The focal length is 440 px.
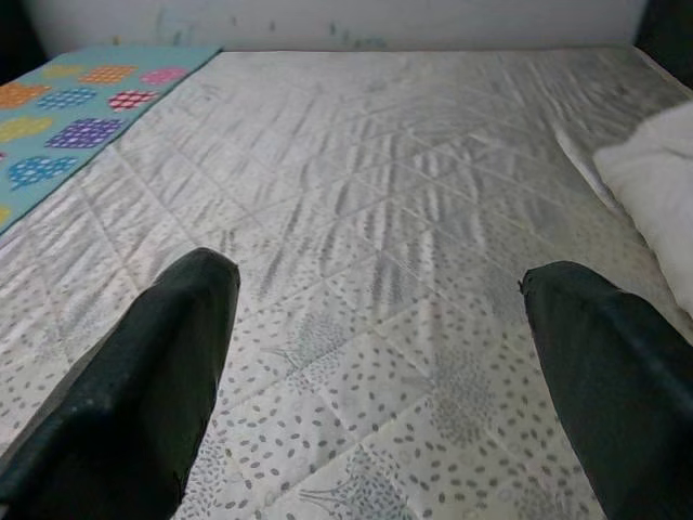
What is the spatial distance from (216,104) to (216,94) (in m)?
0.069

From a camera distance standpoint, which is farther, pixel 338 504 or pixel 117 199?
pixel 117 199

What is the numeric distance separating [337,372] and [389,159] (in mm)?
469

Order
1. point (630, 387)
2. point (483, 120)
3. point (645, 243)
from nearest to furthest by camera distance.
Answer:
point (630, 387), point (645, 243), point (483, 120)

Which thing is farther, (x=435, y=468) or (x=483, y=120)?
(x=483, y=120)

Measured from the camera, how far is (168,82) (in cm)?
119.5

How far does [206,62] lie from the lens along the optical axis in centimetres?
131.7

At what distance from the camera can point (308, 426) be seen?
42.7 cm

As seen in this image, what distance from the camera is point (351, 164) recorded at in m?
0.810

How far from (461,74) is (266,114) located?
52.6 cm

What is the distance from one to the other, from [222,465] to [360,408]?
137 millimetres

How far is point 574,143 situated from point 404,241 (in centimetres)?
45.4

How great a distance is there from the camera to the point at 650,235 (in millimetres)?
565

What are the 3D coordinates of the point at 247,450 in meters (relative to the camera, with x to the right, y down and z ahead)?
(-0.093, 0.180, 0.412)

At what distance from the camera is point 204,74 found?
124.8 centimetres

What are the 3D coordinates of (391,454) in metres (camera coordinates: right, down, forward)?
(0.041, 0.180, 0.402)

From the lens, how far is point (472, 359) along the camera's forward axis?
47.7cm

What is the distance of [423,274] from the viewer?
0.581 meters

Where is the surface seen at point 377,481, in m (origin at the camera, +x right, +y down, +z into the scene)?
(0.027, 0.196, 0.384)

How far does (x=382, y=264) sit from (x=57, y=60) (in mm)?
1367

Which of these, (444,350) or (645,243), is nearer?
(444,350)

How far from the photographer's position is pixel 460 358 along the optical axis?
0.479 m

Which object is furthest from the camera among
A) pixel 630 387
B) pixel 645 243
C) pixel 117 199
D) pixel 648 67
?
pixel 648 67
